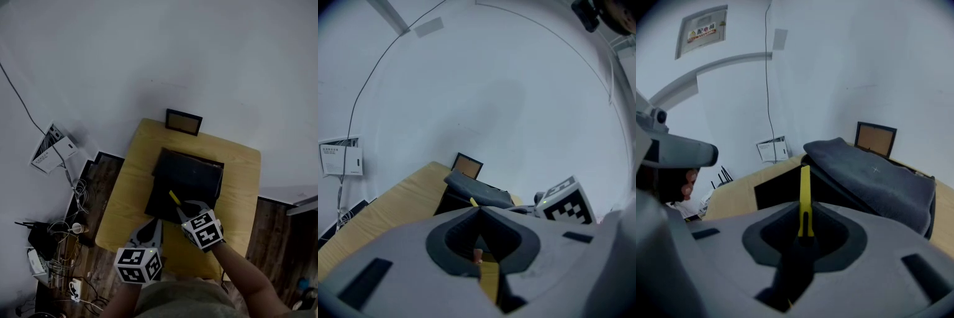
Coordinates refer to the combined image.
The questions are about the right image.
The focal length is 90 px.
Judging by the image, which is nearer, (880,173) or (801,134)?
(880,173)

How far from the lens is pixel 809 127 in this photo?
0.641m

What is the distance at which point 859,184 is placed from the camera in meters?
0.106

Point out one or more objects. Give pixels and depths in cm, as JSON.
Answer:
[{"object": "grey cover", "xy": [873, 177], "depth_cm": 10.9}]

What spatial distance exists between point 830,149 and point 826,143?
0.026 metres

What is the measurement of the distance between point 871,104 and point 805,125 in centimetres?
47.5

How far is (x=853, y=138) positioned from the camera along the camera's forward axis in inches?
14.20

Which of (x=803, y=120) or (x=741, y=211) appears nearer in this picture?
(x=741, y=211)

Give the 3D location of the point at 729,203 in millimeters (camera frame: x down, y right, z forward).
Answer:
(126, -187, 227)

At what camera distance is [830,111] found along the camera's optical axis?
1.390 ft

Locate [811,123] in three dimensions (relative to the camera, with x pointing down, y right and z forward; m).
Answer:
(-0.236, 0.108, 0.598)

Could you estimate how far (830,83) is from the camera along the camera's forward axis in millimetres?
349

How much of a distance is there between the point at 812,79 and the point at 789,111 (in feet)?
1.236

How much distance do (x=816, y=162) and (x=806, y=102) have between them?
1.755 ft

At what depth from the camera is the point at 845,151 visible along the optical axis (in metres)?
0.189

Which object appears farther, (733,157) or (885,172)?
(733,157)

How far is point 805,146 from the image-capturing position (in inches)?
8.19

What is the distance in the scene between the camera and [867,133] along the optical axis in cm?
28.2
